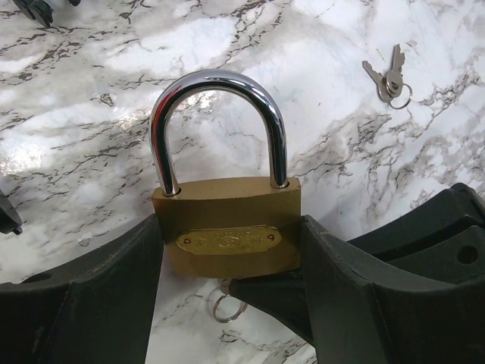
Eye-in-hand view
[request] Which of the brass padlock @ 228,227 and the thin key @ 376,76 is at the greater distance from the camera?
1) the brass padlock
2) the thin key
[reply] 2
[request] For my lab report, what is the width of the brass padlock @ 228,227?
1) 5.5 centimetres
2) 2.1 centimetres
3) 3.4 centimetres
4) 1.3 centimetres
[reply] 1
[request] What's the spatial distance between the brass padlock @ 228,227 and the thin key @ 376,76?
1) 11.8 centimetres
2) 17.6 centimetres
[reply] 2
